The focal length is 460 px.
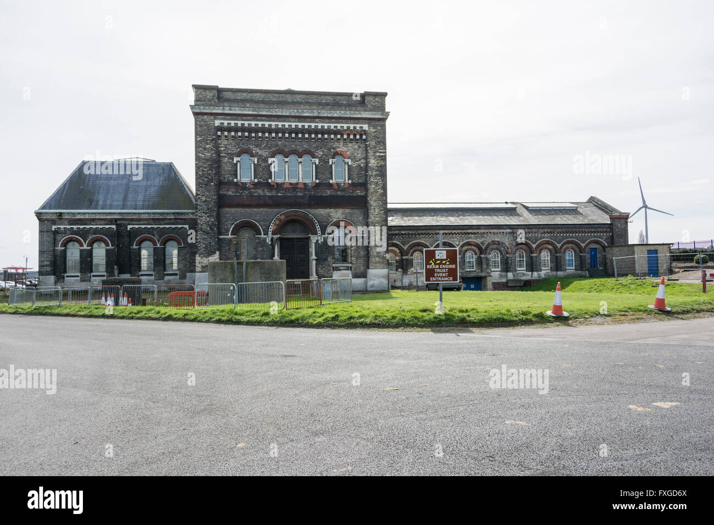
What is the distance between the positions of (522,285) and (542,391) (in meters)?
31.6

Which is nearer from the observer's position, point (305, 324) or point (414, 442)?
point (414, 442)

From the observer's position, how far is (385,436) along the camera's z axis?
4.36 m

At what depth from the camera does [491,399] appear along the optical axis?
18.0 feet

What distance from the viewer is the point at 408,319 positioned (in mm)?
13586

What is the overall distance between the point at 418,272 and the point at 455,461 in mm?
28582

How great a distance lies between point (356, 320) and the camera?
13.8 m

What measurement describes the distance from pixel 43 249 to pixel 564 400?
3401 cm

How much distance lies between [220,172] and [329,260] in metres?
7.92

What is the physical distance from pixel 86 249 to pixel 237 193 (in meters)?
12.4

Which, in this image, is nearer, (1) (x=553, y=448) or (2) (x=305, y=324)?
(1) (x=553, y=448)

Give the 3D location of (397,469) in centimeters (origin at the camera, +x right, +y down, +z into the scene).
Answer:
(32, 162, 363)

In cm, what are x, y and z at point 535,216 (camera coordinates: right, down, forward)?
(1452, -377, 3772)

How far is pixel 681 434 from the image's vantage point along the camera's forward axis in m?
4.26

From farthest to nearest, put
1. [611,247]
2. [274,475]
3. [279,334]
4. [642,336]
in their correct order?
[611,247], [279,334], [642,336], [274,475]

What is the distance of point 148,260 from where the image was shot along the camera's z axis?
31.4 m

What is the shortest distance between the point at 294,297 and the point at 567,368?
11.3 m

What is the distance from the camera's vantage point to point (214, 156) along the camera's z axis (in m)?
26.0

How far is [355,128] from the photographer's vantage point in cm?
2723

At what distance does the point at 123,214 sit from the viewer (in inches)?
1230

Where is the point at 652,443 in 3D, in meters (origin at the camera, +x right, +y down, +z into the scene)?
(2.58, 1.58, 4.06)

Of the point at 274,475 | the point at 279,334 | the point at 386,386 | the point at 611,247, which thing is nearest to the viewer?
the point at 274,475

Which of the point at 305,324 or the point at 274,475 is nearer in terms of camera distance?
the point at 274,475
